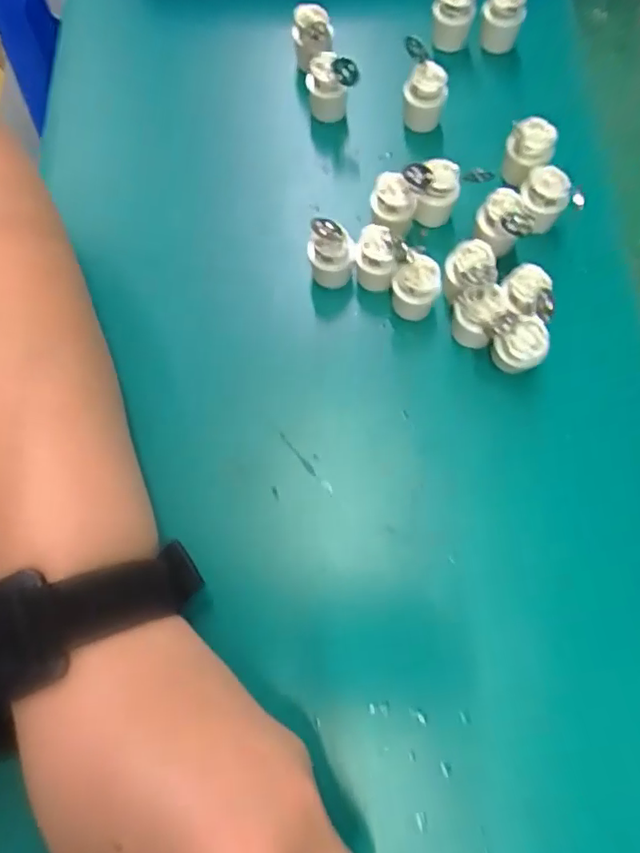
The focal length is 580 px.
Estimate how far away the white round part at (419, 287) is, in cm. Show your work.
Opposite edges: (416, 252), (416, 322)
Real size ≈ 3.2 cm
Size in the image = 322 - 252 = 70 px
Depth = focal length * real size / size in the image = 580 * 3.2 / 70 = 26.5 cm
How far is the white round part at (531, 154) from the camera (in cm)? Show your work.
Opposite edges: (519, 120), (519, 187)
Real size ≈ 3.3 cm
Size in the image = 187 - 120 = 67 px
Depth = focal length * real size / size in the image = 580 * 3.3 / 67 = 28.6 cm
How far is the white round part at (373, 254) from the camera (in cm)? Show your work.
Opposite edges: (374, 223), (378, 293)
Real size ≈ 3.3 cm
Size in the image = sqrt((378 - 374)^2 + (293 - 223)^2) = 70 px
Depth = focal length * real size / size in the image = 580 * 3.3 / 70 = 27.3 cm
